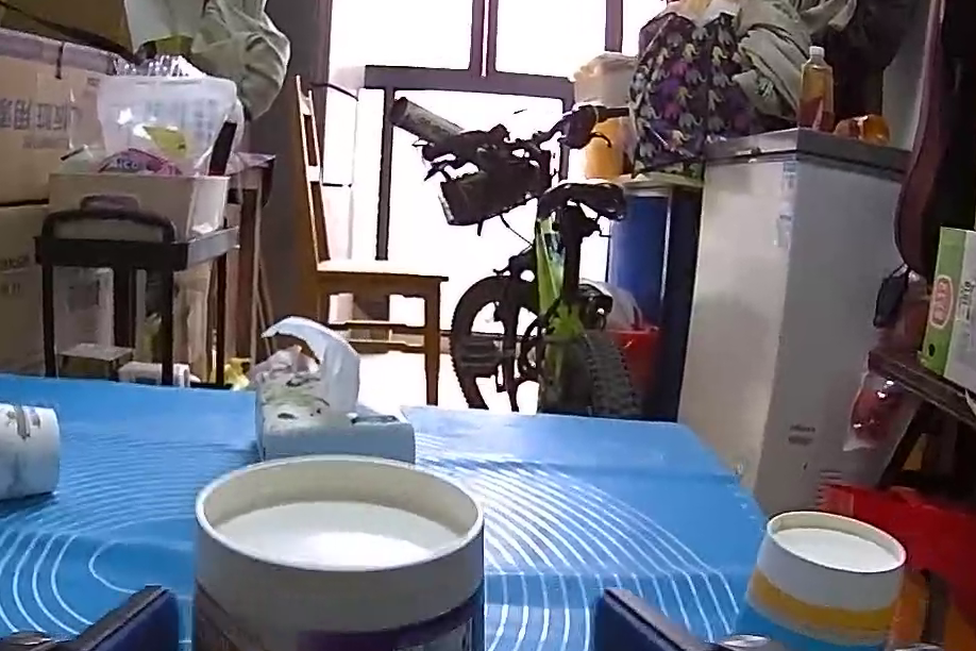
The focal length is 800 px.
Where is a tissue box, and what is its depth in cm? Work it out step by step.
Location: (290, 431)
Edges: (259, 431), (413, 434)
Span in pixels = √((413 - 259)² + (434 - 431)²) = 154 px
Actual span ≈ 8.9 cm
Distance from the camera = focal length · actual span / span in pixels = 800 · 8.9 / 154 = 46.2 cm
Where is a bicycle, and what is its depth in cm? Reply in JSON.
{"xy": [491, 186], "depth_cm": 154.0}
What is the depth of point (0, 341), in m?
0.946
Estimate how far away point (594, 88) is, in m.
2.518
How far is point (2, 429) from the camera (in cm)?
41.6
